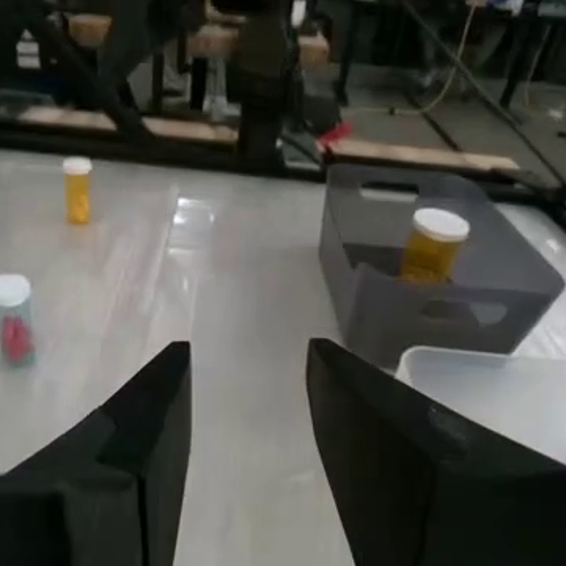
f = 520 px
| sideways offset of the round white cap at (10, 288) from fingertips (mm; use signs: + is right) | -135 |
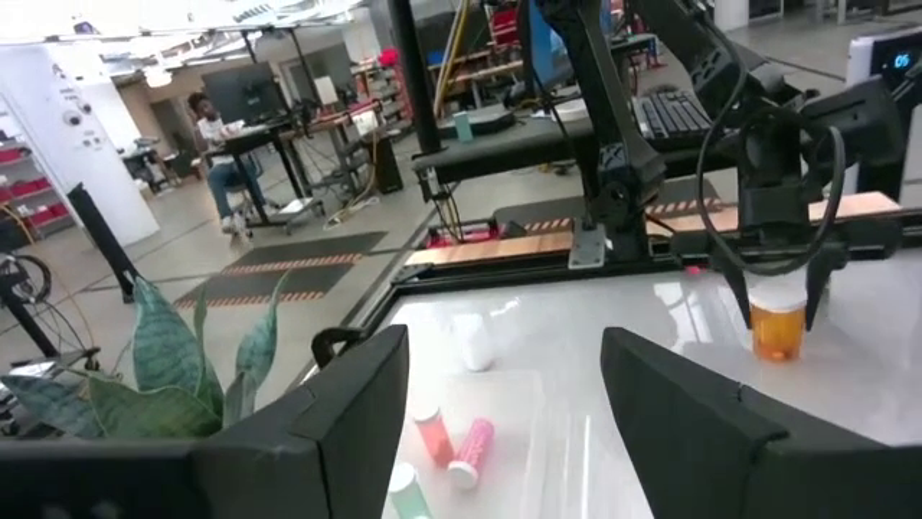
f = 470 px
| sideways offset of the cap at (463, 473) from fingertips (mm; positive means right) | -13 |
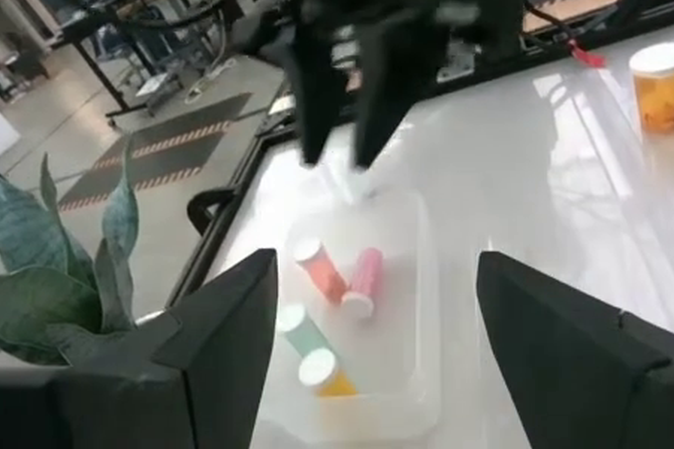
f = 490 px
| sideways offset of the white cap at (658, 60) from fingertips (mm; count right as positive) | +259 |
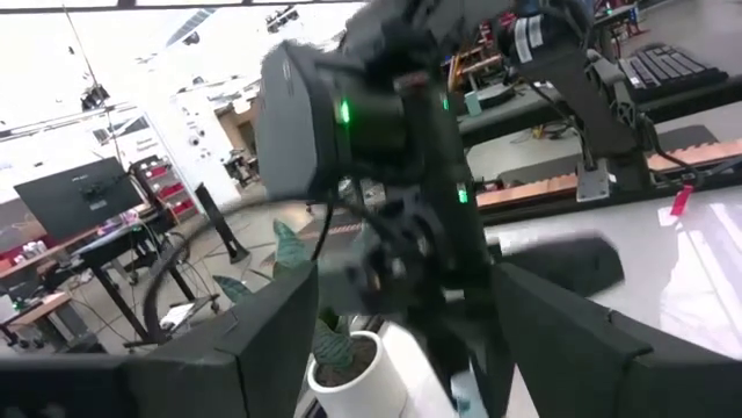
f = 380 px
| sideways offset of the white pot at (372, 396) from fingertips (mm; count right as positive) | -13 |
